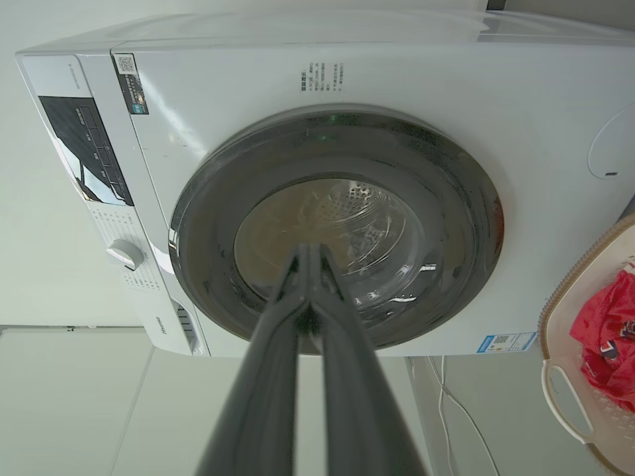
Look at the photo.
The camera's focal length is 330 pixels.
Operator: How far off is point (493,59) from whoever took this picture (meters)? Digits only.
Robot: 0.357
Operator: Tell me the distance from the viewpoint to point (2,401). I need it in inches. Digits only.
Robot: 46.1
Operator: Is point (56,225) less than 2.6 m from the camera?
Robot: yes
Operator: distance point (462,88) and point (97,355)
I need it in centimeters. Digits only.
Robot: 159.7
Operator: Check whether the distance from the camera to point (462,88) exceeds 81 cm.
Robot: no
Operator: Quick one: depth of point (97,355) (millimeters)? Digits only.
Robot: 1327
